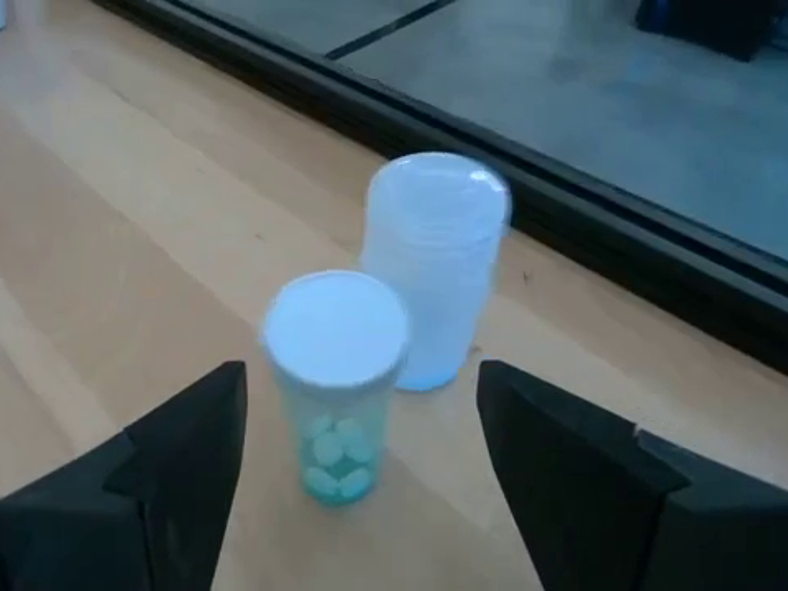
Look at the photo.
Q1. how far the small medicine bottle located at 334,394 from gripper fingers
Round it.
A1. It's 2 cm.

